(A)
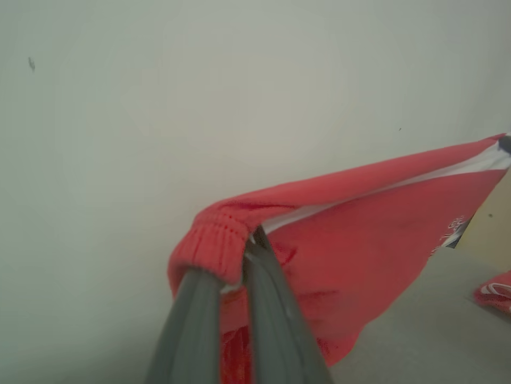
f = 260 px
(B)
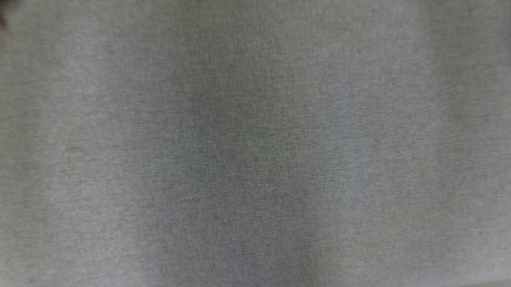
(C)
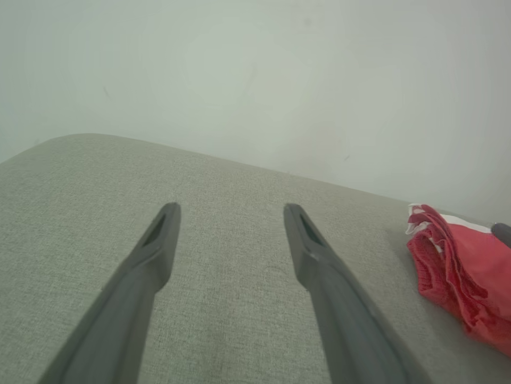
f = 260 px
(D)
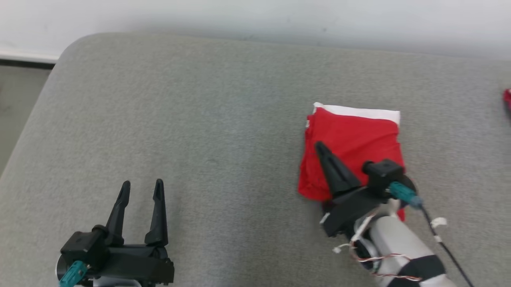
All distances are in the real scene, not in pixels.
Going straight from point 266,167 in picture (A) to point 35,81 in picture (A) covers two hundred eighty-nine millimetres.
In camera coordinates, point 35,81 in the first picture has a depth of one hundred eighty-one millimetres.
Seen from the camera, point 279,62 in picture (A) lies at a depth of three hundred thirty-seven millimetres.
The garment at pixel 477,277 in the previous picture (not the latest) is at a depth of two hundred thirty-eight millimetres.
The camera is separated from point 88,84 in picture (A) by two hundred five millimetres.
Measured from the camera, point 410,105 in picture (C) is five hundred ninety-six millimetres away.
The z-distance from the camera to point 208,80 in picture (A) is two hundred eighty-four millimetres.
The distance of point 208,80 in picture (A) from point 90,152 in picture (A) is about one hundred forty-seven millimetres.
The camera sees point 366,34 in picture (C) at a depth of five hundred thirty-one millimetres.
